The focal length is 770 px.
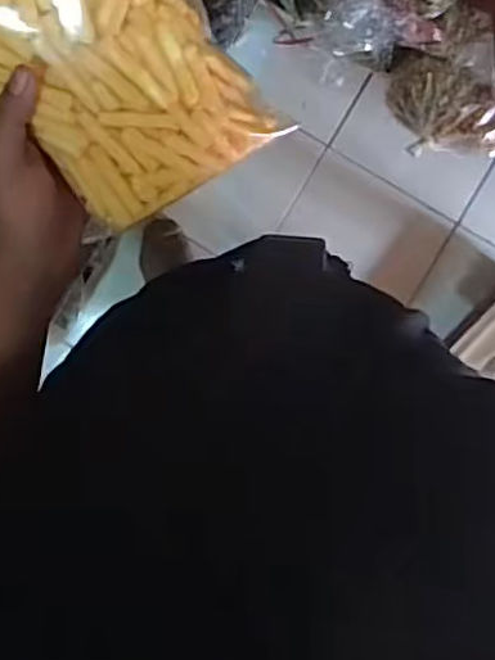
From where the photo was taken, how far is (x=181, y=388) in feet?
2.085

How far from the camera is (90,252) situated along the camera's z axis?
1.229 metres

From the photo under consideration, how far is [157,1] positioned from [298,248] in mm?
248

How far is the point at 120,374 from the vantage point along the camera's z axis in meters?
0.622

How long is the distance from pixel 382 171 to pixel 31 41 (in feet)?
3.883

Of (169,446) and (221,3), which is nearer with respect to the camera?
(169,446)

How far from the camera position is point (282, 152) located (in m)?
1.463

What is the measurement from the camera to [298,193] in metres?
1.498

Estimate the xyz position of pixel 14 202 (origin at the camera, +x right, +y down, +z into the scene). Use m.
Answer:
(-0.136, -0.074, 0.431)

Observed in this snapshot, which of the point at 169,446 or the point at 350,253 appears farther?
the point at 350,253

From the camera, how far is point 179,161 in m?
0.458

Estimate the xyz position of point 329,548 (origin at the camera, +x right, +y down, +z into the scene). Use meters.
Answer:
(0.060, 0.162, 0.626)

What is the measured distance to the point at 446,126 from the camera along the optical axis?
1187 mm

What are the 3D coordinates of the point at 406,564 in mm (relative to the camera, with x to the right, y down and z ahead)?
(113, 164, 600)

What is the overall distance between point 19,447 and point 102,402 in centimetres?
7.1

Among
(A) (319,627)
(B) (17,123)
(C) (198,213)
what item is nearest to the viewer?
(B) (17,123)

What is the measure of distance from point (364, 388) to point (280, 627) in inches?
7.49

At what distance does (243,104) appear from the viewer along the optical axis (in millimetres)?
459

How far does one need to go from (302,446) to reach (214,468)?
7.4 centimetres

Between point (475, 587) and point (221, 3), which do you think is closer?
point (475, 587)

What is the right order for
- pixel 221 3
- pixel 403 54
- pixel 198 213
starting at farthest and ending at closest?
1. pixel 198 213
2. pixel 403 54
3. pixel 221 3

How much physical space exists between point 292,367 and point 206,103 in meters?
0.255

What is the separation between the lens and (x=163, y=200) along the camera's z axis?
18.71 inches
